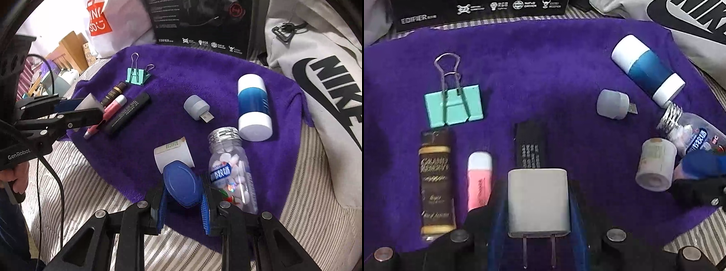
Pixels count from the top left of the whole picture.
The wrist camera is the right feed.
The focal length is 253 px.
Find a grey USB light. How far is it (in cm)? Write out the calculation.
Pixel: (611, 104)
Endpoints: (614, 119), (619, 91)
Size in pixels = sqrt((619 - 614)**2 + (119 - 91)**2) = 28 px
Actual size ~ 2.3 cm
Distance = focal length * actual size / size in pixels = 253 * 2.3 / 28 = 20.8 cm
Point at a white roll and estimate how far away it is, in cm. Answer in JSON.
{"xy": [656, 165], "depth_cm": 16.5}
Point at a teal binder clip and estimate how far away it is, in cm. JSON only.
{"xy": [454, 108], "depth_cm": 18.3}
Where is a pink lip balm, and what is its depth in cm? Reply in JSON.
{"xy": [479, 181], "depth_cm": 15.5}
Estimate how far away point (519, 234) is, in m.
0.10
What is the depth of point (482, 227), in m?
0.08
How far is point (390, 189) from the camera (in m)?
0.15
